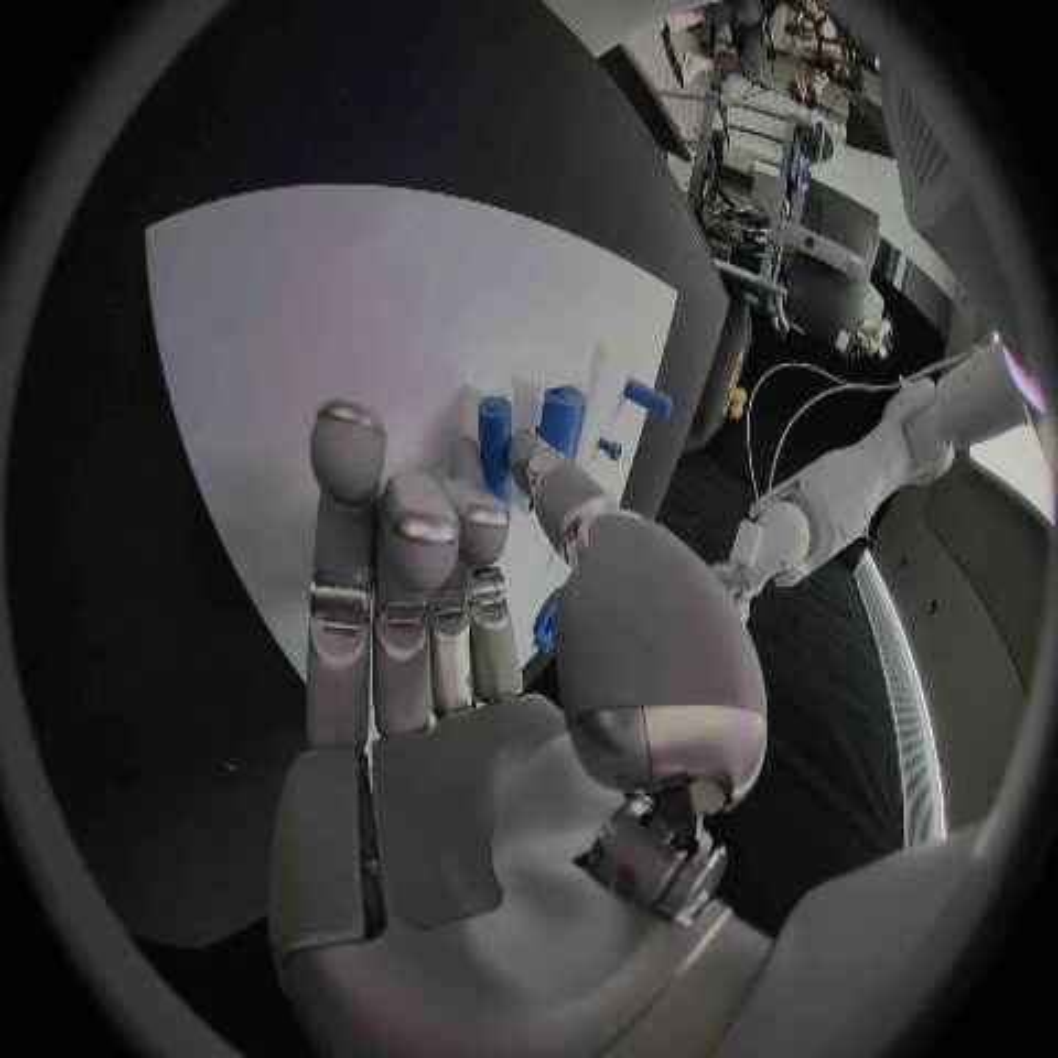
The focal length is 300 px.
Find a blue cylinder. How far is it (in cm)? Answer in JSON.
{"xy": [563, 406], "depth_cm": 15.2}
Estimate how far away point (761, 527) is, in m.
0.312
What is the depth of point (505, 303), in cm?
12.9
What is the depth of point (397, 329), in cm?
9.9
